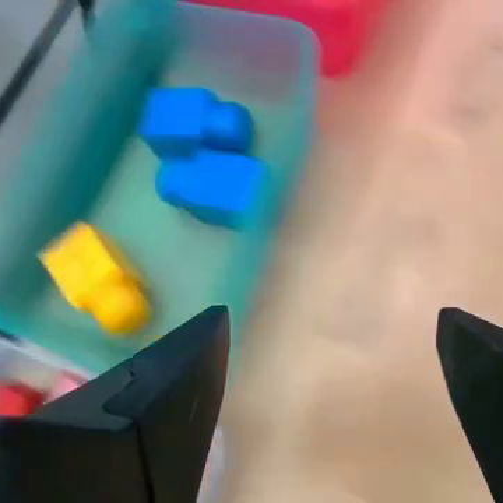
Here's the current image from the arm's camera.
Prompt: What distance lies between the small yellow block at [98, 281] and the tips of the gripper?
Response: About 16.4 cm.

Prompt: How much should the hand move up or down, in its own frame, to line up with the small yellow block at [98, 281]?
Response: Down by 3.6 cm.

